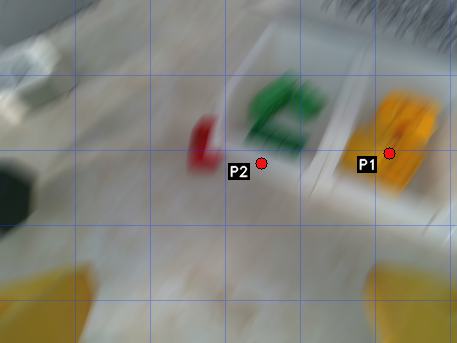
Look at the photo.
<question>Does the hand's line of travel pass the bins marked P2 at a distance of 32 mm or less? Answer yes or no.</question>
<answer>No.</answer>
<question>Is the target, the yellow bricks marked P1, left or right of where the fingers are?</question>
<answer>Right.</answer>
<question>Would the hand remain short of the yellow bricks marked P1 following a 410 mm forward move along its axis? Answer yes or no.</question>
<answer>No.</answer>
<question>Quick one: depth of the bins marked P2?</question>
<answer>About 295 mm.</answer>
